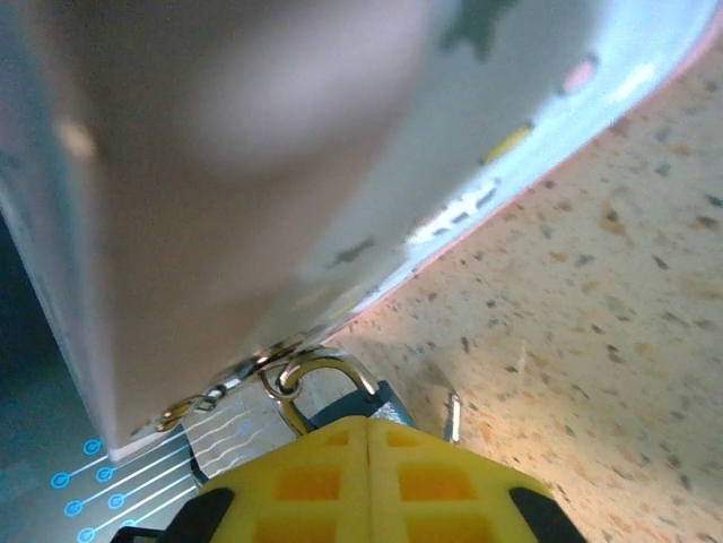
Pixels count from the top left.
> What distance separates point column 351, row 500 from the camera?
I'd say 61 millimeters.
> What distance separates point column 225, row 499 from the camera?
I'd say 61 millimeters.
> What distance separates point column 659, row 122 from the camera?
I'd say 62 millimeters.
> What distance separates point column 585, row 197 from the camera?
I'd say 73 millimeters.
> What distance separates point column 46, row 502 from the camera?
I'd say 495 millimeters.
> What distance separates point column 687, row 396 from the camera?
I'd say 72 millimeters.
